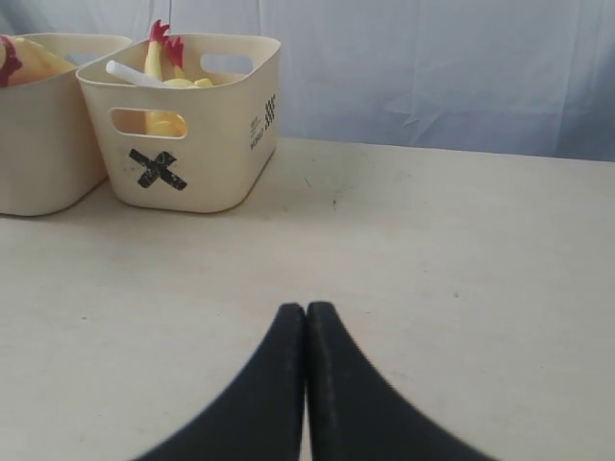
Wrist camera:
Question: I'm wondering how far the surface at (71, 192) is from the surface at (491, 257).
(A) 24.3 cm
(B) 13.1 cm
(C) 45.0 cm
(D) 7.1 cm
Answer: C

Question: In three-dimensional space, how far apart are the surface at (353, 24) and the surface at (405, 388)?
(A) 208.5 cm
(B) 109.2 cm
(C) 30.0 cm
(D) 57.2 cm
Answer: D

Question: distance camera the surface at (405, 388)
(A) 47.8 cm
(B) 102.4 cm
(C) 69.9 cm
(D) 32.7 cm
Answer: D

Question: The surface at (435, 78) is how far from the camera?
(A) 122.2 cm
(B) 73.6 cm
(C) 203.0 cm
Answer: B

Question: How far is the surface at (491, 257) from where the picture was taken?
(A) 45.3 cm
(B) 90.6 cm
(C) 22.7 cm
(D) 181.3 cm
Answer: A

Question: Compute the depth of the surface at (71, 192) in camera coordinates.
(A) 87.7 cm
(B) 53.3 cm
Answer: B

